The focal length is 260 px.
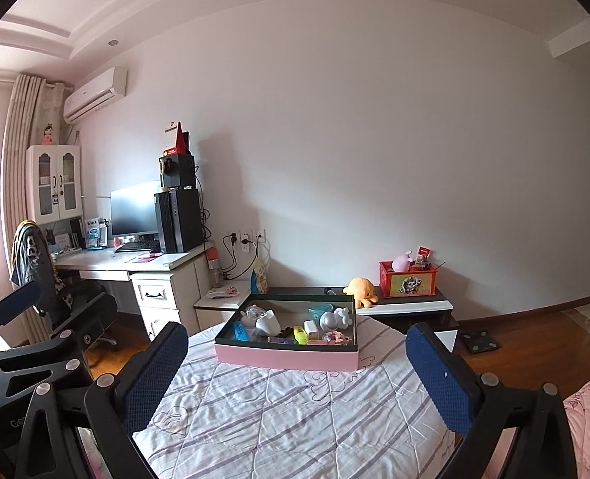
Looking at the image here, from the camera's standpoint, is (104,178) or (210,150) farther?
(104,178)

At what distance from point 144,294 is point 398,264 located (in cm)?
142.7

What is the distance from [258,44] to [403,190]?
1.396 m

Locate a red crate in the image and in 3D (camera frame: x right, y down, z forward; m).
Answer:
[408, 279], at (0.637, 0.220, 1.357)

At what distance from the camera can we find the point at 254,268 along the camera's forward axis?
1.492m

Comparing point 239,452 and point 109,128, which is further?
point 109,128

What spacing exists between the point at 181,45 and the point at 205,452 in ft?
7.626

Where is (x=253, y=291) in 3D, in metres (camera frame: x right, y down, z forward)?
(-0.241, 0.303, 1.501)

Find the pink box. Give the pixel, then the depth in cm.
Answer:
(287, 357), 43.8 cm

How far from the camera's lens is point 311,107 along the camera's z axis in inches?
58.03

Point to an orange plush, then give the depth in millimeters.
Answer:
(361, 292), 1322 millimeters

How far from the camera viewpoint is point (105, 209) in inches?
70.72

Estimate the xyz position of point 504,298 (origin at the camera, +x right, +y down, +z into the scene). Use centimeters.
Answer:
(158.9, 42.2, 147.2)

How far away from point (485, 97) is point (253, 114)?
64.63 inches

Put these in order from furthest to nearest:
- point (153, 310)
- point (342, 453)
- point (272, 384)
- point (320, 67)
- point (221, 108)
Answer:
point (221, 108), point (320, 67), point (153, 310), point (272, 384), point (342, 453)

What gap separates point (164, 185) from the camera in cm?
136.7

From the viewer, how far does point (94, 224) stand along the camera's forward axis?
1.807 meters

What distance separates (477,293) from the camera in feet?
4.931

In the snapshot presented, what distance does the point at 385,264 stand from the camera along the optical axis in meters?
1.517

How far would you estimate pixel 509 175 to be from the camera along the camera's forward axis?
4.398 ft
